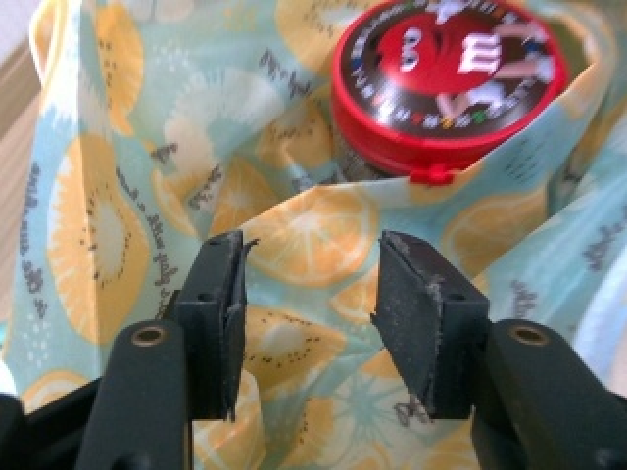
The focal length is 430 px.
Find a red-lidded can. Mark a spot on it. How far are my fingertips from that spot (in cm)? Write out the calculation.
Where the fingertips would meet: at (314, 263), depth: about 11.4 cm
Red-lidded can: at (449, 69), depth: about 12.0 cm
Ahead = object depth - fingertip depth = 12.0 - 11.4 = 0.6 cm
Right of the fingertips: about 3.9 cm
Down from the fingertips: about -5.4 cm
Distance = sqrt(ahead^2 + right^2 + down^2) = sqrt(0.6^2 + 3.9^2 + (-5.4)^2) = 6.7 cm
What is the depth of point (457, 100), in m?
0.12
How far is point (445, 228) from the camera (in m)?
0.14
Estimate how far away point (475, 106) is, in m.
0.11
